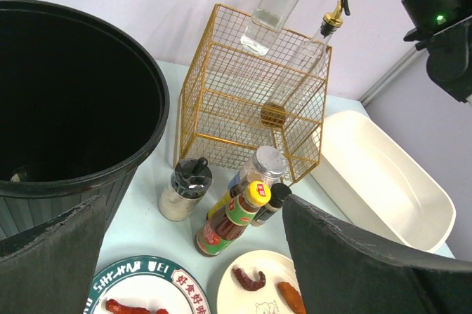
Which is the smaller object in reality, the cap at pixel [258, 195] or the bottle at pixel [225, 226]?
the cap
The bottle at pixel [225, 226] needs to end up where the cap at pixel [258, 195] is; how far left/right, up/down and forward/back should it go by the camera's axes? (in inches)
right 1.5 inches, then up 2.0 inches, then back 2.2 inches
